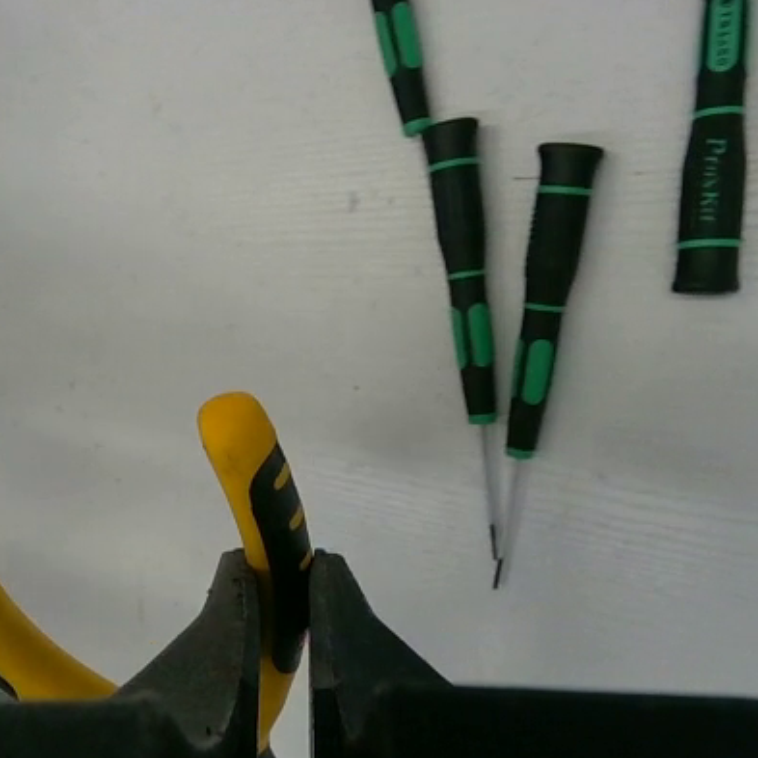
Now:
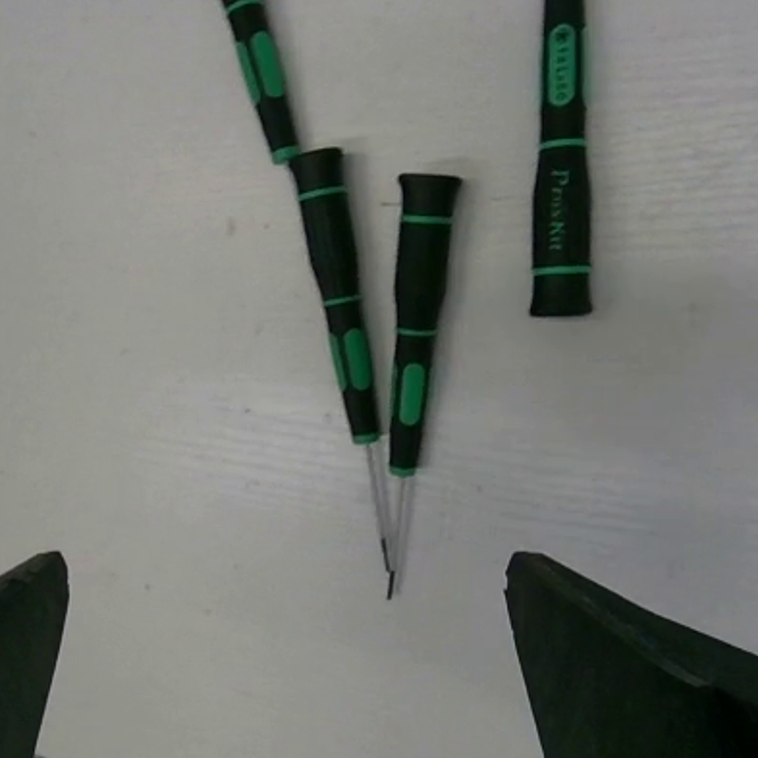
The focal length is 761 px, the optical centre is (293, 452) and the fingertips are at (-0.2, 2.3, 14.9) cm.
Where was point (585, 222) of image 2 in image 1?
[739, 193]
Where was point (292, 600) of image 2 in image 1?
[389, 587]
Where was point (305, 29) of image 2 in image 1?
[447, 3]
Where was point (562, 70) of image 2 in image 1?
[724, 35]
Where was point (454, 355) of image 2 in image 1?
[581, 336]
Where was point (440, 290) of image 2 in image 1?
[574, 265]
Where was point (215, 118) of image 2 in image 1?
[344, 95]
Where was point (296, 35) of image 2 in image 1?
[436, 9]
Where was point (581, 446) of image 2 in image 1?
[716, 434]
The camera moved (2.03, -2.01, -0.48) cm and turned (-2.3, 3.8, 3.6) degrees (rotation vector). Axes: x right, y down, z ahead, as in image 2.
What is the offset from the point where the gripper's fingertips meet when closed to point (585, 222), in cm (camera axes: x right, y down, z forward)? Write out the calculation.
Same point in image 1: (739, 193)
Lens distortion: small
Without the rotation = (739, 193) rotated by (2.3, -3.8, -3.6) degrees = (662, 143)
Disparity in y = 143 - 222 = -79 px
Pixels from centre = 143 - 452 = -309 px
Depth = (focal length × move down - pixels from centre × move ahead) / disparity = (761 × (-2.01) - (-309) × (-0.48)) / (-79) = (-1529.61 - 148.32) / (-79) = -1677.93 / (-79) = 21.2 cm
Right of the camera = (x - centre x) × depth / focal length = (585 - 293) × 21.2 / 761 = 8.1 cm
Down from the camera = (y - centre y) × depth / focal length = (222 - 452) × 21.2 / 761 = -6.4 cm
From the fingertips = (right, down, depth) - fingertips = (8.1, -6.4, 21.2) - (-0.2, 2.3, 14.9) = (8.3, -8.7, 6.3) cm
Is that point where the fingertips would close? no
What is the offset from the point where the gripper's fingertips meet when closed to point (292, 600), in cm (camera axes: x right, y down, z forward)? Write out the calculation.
Same point in image 1: (389, 587)
Lens distortion: small
Without the rotation = (389, 587) rotated by (2.3, -3.8, -3.6) degrees = (345, 550)
Disparity in x = 345 - 292 = 53 px
Pixels from centre = 345 - 293 = 52 px
Depth = (focal length × move right - pixels from centre × move ahead) / disparity = (761 × 2.03 - 52 × (-0.48)) / 53 = (1544.83 - (-24.96)) / 53 = 1569.79 / 53 = 29.6 cm
Right of the camera = (x - centre x) × depth / focal length = (292 - 293) × 29.6 / 761 = 0.0 cm
Down from the camera = (y - centre y) × depth / focal length = (600 - 452) × 29.6 / 761 = 5.8 cm
From the fingertips = (right, down, depth) - fingertips = (0.0, 5.8, 29.6) - (-0.2, 2.3, 14.9) = (0.2, 3.5, 14.7) cm
Is that point where the fingertips would close? no
